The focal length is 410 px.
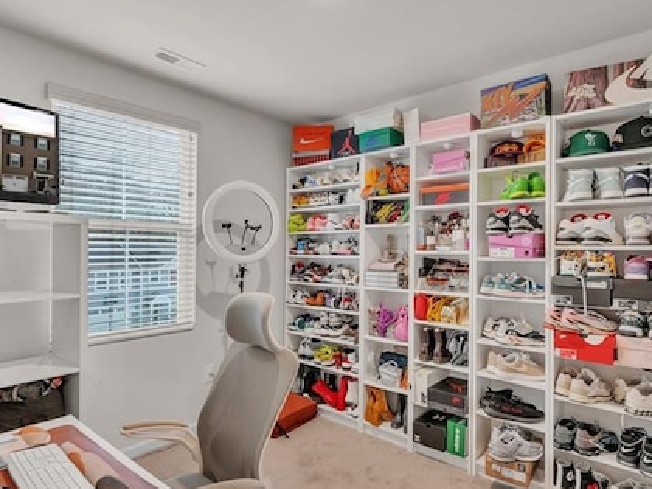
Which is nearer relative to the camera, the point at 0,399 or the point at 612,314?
the point at 0,399

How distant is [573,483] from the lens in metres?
2.24

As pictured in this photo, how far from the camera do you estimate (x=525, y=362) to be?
8.15ft

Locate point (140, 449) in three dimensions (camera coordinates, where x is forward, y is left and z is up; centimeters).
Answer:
(273, 125, -138)

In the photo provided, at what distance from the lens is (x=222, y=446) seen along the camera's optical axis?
1590 mm

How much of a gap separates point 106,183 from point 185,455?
1.89 meters

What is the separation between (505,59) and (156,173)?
249 cm

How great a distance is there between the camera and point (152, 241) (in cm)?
297

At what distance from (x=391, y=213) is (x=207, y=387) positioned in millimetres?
1971

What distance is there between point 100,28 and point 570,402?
3.36 metres

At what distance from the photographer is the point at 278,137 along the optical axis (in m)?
3.81

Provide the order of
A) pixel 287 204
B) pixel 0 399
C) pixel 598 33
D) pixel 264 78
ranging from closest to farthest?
1. pixel 0 399
2. pixel 598 33
3. pixel 264 78
4. pixel 287 204

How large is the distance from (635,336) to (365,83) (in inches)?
89.4

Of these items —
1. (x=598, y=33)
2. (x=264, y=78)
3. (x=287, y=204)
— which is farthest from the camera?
(x=287, y=204)

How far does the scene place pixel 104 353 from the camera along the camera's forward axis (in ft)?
8.62

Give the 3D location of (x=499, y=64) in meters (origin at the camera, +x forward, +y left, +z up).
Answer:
(2.71, -1.13, 1.18)

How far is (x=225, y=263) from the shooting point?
3.36 meters

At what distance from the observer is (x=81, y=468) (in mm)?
1211

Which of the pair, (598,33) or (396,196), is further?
(396,196)

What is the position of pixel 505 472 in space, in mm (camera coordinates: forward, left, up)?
(2430, -1064, -1358)

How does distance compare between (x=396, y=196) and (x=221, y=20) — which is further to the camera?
(x=396, y=196)

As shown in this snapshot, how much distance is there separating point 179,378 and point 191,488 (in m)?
1.55

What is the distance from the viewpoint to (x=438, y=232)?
2985 mm
